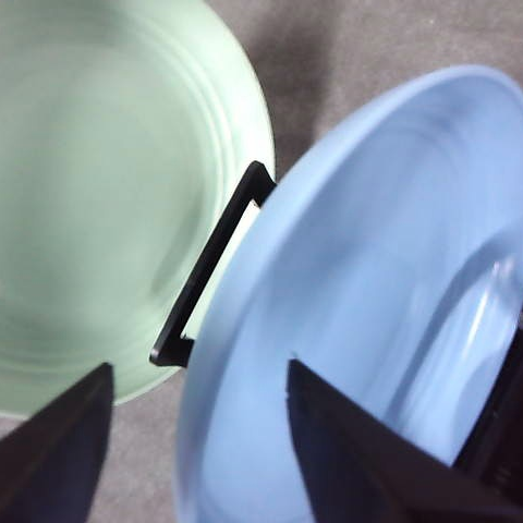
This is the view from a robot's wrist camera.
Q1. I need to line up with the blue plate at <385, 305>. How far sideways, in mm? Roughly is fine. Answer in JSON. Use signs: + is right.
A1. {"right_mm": 74}

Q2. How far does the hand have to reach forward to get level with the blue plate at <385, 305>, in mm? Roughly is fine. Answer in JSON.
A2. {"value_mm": 71}

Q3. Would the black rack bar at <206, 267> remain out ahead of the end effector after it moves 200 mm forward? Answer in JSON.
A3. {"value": false}

